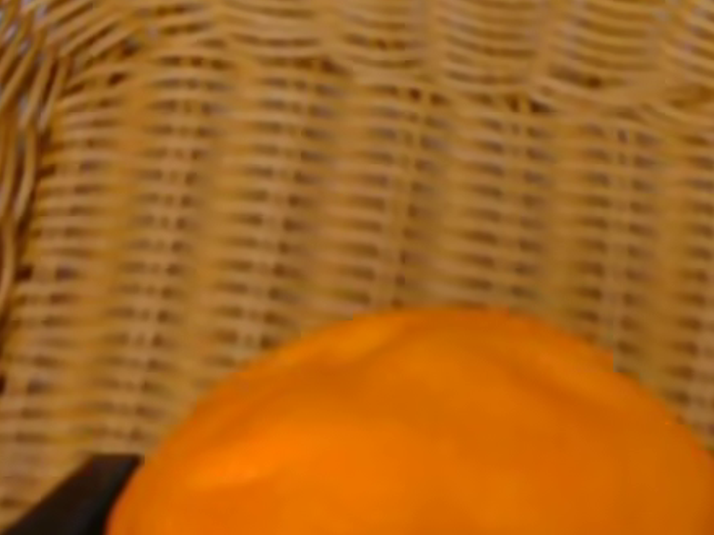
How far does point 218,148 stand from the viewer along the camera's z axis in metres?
0.24

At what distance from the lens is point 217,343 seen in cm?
22.9

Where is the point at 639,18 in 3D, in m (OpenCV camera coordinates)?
(0.061, -0.054, 0.209)

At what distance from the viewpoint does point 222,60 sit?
0.24 meters

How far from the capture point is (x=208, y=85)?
0.783 feet

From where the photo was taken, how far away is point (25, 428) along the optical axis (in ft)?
0.75

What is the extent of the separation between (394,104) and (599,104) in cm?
5.0

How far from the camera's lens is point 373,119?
237mm

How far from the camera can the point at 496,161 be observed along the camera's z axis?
0.778 ft

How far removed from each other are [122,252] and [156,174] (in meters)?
0.02

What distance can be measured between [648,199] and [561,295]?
3.2 cm

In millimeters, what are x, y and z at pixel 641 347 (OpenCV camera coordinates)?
(68, 19, 231)

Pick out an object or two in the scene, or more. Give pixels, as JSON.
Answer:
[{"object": "orange", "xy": [446, 478]}]

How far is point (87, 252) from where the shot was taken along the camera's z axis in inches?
9.16

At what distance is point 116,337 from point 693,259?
13.8 cm
